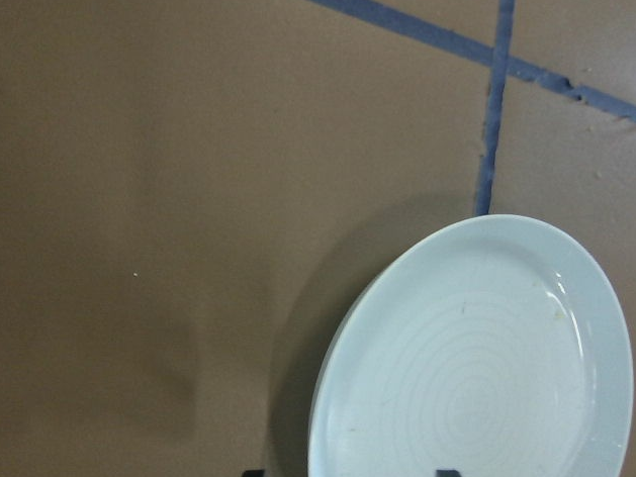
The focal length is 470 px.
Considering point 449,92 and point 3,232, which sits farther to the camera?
point 449,92

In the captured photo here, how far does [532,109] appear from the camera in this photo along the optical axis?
24.0 cm

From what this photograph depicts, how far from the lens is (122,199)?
0.162 metres

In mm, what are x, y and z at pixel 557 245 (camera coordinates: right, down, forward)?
(116, 3, 228)

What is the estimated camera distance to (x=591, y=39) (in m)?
0.257

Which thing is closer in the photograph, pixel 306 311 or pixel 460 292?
pixel 306 311

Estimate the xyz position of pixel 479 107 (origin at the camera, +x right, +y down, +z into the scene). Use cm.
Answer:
(7.8, -6.3, 22.6)

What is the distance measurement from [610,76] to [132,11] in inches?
9.88

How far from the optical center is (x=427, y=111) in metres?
0.213

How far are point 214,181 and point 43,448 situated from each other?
0.348 ft

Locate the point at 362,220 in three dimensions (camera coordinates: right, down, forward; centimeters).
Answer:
(1.9, -0.8, 20.1)

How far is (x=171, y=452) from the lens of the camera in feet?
0.560

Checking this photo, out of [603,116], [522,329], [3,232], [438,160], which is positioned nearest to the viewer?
[3,232]

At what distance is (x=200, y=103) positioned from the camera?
17.2cm

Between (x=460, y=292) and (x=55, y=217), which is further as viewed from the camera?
(x=460, y=292)

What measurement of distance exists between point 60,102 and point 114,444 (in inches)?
4.60

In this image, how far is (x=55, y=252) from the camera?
15.4 centimetres

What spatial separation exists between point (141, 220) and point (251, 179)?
0.043 meters

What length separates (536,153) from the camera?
242mm

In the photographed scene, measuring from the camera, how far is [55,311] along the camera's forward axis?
15.4cm

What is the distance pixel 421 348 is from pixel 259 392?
0.075m

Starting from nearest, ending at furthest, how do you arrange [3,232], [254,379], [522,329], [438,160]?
1. [3,232]
2. [254,379]
3. [438,160]
4. [522,329]

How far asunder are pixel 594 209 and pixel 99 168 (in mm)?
250
